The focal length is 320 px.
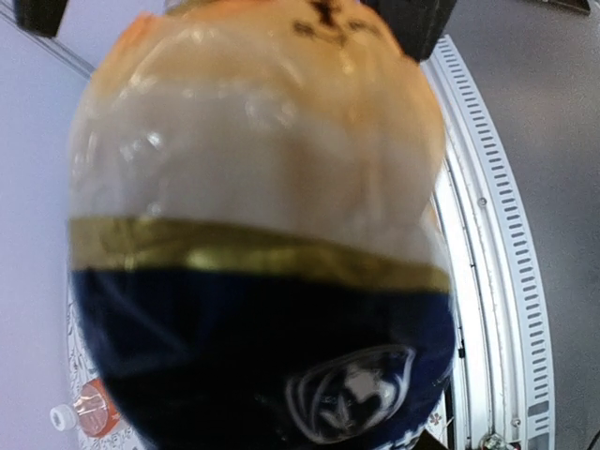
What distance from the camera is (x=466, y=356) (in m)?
0.310

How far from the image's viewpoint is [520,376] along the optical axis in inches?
10.93

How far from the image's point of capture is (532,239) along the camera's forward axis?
0.314 m

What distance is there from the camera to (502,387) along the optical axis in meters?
0.282

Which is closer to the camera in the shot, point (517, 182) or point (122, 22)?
point (517, 182)

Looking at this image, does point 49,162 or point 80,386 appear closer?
point 80,386

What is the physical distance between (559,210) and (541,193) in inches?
1.28

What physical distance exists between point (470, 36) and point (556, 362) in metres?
0.490

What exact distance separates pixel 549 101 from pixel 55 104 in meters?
1.038

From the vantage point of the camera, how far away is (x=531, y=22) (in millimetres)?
374

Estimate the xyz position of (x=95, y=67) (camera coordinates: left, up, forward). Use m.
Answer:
(0.593, 0.449, 0.736)

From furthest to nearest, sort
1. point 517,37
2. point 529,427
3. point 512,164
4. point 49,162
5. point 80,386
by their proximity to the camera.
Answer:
1. point 49,162
2. point 80,386
3. point 517,37
4. point 512,164
5. point 529,427

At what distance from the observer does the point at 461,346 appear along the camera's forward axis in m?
0.319

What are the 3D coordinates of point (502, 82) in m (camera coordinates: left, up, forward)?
(-0.301, 0.204, 0.373)

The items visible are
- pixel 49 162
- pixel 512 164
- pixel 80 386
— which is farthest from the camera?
pixel 49 162

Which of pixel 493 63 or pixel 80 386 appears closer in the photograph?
pixel 493 63

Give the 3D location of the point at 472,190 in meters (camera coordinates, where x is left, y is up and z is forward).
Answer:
(-0.217, 0.037, 0.356)

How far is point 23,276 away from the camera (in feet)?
1.620

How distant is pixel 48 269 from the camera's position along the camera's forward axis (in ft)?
1.827

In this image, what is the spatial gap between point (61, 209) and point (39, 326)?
28.0 centimetres

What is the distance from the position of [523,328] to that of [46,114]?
1.019 m

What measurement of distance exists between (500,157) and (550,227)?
0.367ft

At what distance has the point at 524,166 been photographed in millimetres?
337
